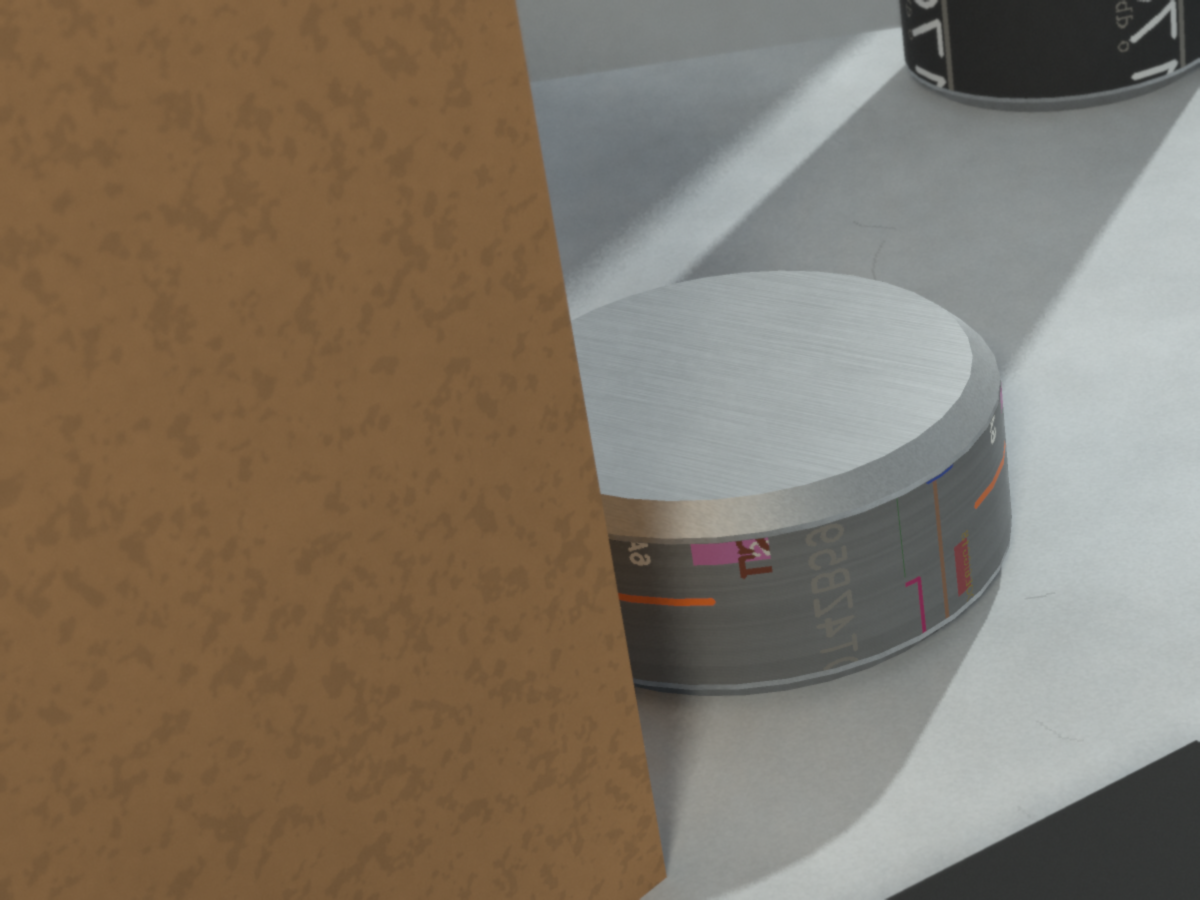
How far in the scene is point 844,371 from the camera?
0.383m

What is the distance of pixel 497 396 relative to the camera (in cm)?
28.9

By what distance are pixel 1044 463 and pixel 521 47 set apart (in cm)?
17.2

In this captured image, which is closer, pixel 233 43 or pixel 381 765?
pixel 233 43

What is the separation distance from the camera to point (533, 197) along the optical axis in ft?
0.935

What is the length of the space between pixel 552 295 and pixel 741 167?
26.8 cm

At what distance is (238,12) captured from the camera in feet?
0.814

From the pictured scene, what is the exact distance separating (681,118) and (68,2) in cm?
36.1

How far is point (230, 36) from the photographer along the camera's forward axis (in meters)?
0.248

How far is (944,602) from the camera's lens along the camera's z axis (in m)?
0.371

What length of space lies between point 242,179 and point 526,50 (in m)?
0.577

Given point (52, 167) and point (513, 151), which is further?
point (513, 151)

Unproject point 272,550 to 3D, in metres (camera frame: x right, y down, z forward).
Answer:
(-0.036, 0.011, 0.269)

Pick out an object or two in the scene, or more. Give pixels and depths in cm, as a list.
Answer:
- can [791,475]: 35.7 cm

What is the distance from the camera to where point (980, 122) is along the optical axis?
21.85 inches

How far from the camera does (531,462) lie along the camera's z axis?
296 millimetres

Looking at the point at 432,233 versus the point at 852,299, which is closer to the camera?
the point at 432,233

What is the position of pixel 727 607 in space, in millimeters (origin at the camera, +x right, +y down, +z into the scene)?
(19, 23, 359)
